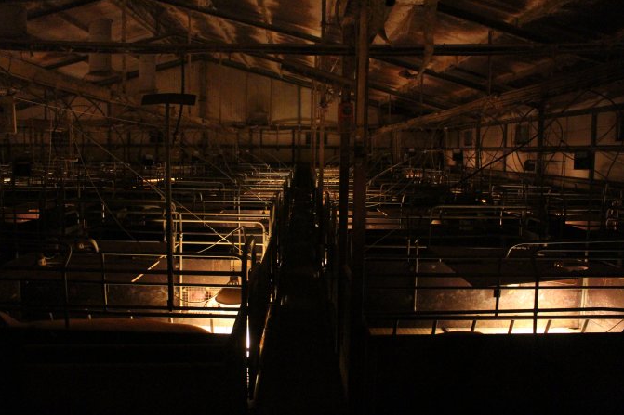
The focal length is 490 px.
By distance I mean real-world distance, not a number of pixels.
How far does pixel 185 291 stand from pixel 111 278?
118 cm

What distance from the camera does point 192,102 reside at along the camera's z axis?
155 inches

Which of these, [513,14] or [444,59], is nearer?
[513,14]

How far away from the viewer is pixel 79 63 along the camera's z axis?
63.0 feet

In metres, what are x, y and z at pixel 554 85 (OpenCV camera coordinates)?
(2.31, -1.16, 4.67)

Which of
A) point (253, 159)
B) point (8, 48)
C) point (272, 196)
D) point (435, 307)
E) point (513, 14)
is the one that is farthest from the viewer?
point (253, 159)

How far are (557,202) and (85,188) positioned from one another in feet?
31.3

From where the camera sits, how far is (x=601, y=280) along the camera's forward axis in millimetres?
6145

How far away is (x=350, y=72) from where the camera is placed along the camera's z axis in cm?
468

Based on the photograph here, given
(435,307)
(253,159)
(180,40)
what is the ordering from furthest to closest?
1. (253,159)
2. (180,40)
3. (435,307)

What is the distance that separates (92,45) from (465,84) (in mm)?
10420

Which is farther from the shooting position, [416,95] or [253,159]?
[253,159]

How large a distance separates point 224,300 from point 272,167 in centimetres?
1773

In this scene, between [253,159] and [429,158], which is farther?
[253,159]

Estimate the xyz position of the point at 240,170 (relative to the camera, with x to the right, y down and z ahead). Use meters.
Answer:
(-2.78, -1.44, 19.01)

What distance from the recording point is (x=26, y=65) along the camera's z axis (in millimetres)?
5125

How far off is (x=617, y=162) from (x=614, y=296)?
18.8 feet

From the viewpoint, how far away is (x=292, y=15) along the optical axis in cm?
1043

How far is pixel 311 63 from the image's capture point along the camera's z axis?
1546 cm

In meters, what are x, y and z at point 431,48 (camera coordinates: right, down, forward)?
(0.88, -1.17, 3.61)

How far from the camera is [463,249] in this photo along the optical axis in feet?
21.4

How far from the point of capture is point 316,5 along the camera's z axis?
30.5 ft

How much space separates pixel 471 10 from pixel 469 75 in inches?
205
